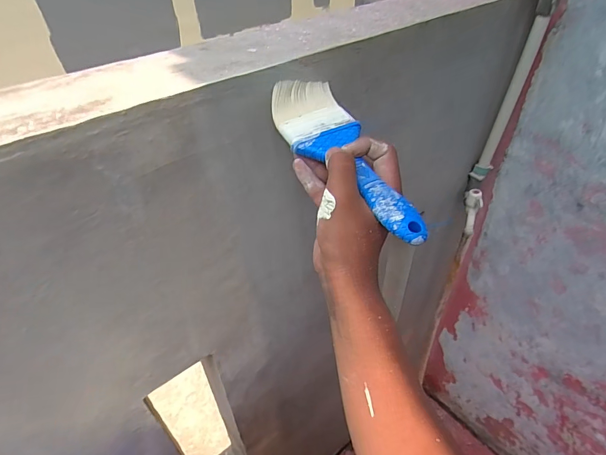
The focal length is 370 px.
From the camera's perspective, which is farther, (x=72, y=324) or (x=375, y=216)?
(x=72, y=324)

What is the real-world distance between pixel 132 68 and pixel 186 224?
0.539 ft

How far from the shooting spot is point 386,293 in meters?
0.98

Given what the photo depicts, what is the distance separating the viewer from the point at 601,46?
65.4 cm

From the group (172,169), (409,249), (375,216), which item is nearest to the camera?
(375,216)

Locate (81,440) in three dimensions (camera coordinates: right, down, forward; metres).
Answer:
(-0.273, 0.261, 0.458)

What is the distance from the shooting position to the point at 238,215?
435mm

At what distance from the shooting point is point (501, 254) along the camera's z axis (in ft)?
3.22

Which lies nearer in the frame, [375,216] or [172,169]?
[375,216]

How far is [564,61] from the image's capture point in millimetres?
701

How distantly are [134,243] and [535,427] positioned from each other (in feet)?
4.51

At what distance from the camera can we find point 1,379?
1.143 feet

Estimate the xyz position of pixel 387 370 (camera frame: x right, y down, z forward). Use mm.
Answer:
(67, 113, 295)

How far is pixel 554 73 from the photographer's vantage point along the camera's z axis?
0.72 meters

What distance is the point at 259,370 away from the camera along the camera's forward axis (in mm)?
655

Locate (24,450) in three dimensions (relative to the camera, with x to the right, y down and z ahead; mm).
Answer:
(-311, 249, 416)

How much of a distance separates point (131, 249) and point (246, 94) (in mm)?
189

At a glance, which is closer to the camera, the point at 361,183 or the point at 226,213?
the point at 361,183

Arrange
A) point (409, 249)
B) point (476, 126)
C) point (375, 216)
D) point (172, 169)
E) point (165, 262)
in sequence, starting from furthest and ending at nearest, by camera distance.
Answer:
point (409, 249) → point (476, 126) → point (165, 262) → point (172, 169) → point (375, 216)

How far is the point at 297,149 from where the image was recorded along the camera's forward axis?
0.35 m

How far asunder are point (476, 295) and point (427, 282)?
20.1cm

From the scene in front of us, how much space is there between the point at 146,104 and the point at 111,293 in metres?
0.19

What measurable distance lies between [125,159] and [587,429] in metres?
1.33
